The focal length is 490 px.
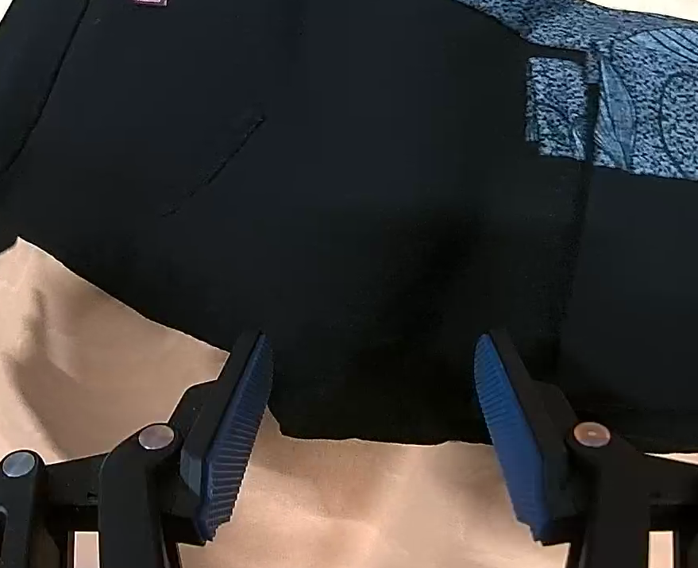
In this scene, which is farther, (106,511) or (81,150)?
(81,150)

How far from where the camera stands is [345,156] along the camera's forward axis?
6.85 inches

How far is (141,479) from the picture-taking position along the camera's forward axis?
0.219 ft

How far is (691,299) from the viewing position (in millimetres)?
133

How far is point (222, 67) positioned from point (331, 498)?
0.589 ft

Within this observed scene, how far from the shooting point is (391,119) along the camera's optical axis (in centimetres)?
17.4

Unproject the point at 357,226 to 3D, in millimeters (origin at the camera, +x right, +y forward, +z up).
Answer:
(3, 165, 19)

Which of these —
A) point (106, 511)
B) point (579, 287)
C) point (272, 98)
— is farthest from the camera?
point (272, 98)

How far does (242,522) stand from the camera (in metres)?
0.176

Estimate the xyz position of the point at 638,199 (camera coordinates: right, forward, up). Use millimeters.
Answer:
(99, 145, 26)

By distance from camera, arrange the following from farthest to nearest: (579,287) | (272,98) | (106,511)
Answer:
(272,98) > (579,287) > (106,511)

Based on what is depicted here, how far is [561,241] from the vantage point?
5.98 inches

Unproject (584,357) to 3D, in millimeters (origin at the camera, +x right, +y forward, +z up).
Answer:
(76, 146, -26)

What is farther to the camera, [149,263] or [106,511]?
[149,263]

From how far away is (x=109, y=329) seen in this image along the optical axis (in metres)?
0.203

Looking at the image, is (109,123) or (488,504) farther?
(109,123)

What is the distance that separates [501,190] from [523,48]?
6.1cm

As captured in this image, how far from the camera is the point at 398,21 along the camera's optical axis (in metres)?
0.178

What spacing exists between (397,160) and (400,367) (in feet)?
0.238

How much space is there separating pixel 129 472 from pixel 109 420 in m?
0.152

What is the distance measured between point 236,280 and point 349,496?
3.53 inches

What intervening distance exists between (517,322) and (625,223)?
50 mm

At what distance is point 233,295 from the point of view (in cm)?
17.9
